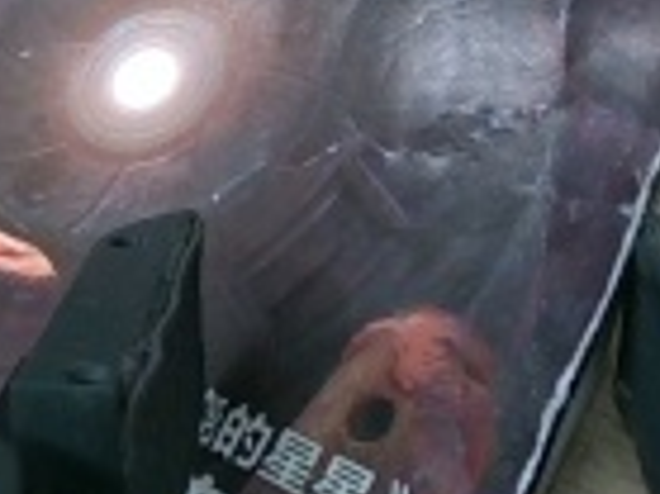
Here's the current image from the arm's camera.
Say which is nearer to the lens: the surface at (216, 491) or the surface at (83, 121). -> The surface at (216, 491).
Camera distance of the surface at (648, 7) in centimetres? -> 11.1 centimetres.
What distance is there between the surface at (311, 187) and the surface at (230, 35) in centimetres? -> 2.6 centimetres.
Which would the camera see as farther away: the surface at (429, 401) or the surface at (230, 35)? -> The surface at (230, 35).
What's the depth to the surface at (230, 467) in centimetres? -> 10.7 centimetres.
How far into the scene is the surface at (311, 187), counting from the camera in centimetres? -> 11.8 centimetres.
